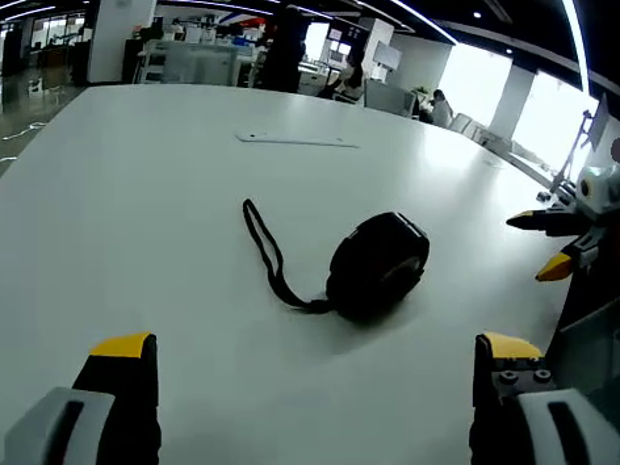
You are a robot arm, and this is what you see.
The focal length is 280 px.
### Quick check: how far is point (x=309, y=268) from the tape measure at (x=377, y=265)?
About 3.4 in.

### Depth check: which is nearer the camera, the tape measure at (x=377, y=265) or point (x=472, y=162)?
The tape measure at (x=377, y=265) is closest.

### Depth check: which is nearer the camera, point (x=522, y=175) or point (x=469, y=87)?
It looks like point (x=522, y=175) is nearer.

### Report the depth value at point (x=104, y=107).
Estimated at 20.0 in.

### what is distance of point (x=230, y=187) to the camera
About 13.9 in from the camera.

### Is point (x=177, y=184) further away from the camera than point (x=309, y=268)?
Yes.

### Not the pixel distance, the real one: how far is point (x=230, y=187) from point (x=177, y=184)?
Around 2.8 in.

